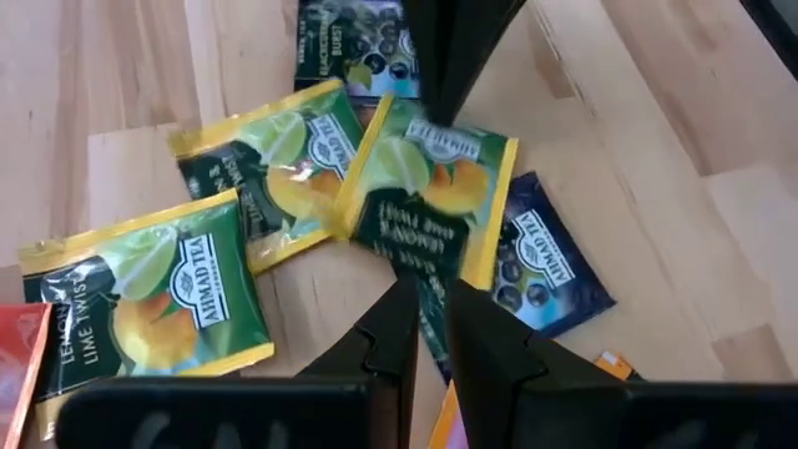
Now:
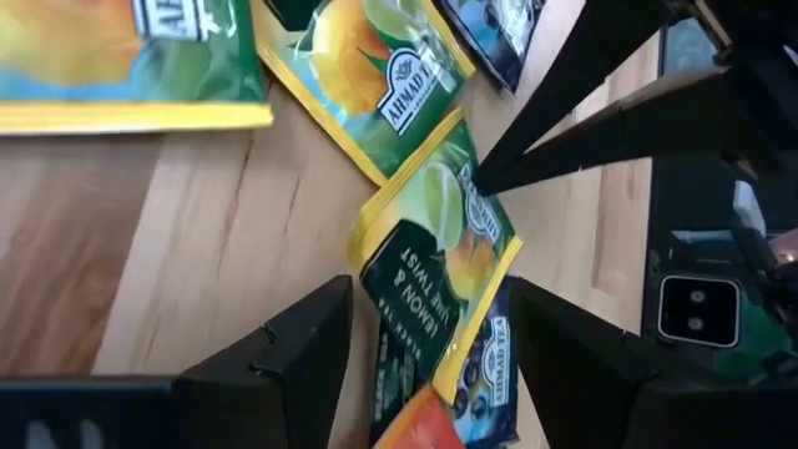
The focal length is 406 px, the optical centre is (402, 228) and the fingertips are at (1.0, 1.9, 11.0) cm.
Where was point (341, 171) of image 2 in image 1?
[329, 250]
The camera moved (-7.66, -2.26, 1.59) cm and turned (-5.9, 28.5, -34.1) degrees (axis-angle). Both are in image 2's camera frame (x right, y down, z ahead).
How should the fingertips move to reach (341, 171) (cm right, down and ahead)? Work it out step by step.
In image 1: (329, 250)
Lens distortion: small
Without the rotation = (329, 250) rotated by (5.9, -28.5, 34.1) degrees = (105, 84)
Parallax in x = 105 - 341 = -236 px
Pixels from centre = 105 - 402 = -297 px
Depth = (focal length * move right - pixels from centre * move ahead) / parallax = (406 * (-7.66) - (-297) * 1.59) / (-236) = (-3109.96 - (-472.23)) / (-236) = -2637.73 / (-236) = 11.2 cm
Right of the camera = (x - centre x) * depth / focal length = (341 - 402) * 11.2 / 406 = -1.7 cm
Down from the camera = (y - centre y) * depth / focal length = (171 - 228) * 11.2 / 406 = -1.6 cm
From the fingertips = (right, down, depth) - fingertips = (-1.7, -1.6, 11.2) - (1.0, 1.9, 11.0) = (-2.7, -3.5, 0.2) cm
Is that point where the fingertips would close? no
